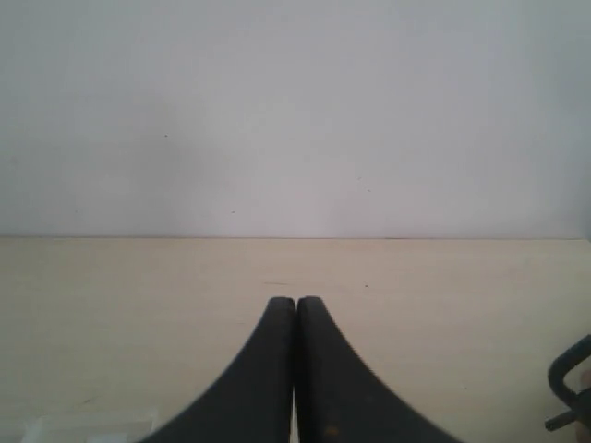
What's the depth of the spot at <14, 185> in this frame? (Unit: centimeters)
Roughly 70.8 cm
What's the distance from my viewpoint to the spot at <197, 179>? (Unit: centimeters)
Roughly 69.3 cm
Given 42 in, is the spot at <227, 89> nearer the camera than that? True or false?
True
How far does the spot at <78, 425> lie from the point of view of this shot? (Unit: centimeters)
Roughly 37.9 cm
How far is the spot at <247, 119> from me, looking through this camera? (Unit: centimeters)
Roughly 65.4 cm
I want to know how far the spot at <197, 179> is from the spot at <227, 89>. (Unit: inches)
Roughly 5.8 in
